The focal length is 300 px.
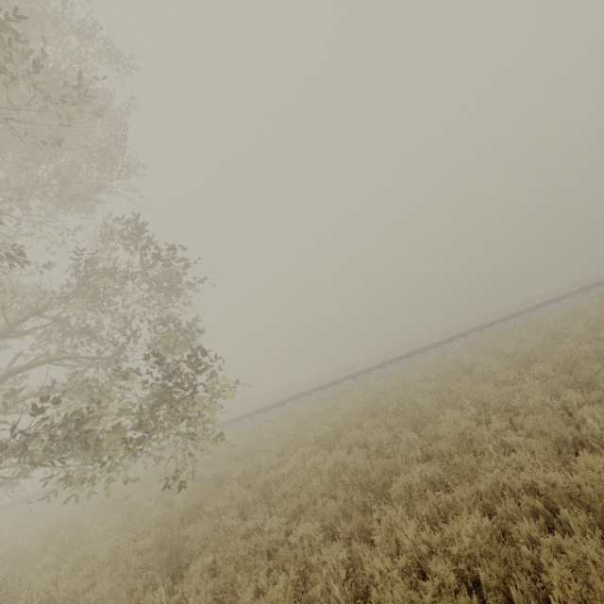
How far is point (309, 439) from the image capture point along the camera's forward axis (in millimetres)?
10656

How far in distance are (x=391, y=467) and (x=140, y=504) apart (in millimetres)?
9858

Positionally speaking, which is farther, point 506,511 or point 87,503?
point 87,503

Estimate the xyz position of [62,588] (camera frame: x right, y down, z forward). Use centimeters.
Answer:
(-463, 555, 585)

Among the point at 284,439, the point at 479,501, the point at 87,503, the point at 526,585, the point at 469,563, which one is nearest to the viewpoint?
the point at 526,585

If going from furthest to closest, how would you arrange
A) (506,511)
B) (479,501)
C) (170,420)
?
(170,420) → (479,501) → (506,511)

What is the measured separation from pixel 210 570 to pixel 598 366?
10093mm

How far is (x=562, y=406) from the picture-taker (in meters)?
6.74

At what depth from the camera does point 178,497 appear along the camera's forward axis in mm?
8773

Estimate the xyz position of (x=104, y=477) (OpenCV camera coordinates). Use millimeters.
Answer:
(-4378, 3877, 6688)

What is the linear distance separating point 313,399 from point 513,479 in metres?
15.3

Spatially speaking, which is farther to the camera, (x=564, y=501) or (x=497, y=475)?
(x=497, y=475)

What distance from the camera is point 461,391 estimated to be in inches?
376

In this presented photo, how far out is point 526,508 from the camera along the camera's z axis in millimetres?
3865

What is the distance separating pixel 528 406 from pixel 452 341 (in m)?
15.4

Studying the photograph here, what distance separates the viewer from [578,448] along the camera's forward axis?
16.8 ft

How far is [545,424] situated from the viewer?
5.31 metres

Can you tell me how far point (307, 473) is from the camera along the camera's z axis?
8.21 metres

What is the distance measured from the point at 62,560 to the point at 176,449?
558 centimetres

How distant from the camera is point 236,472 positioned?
30.7 ft

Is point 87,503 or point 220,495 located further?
point 87,503

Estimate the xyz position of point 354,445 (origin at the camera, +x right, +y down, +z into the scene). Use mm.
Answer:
(1509, 4148, 8703)

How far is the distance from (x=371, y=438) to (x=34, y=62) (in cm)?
1047
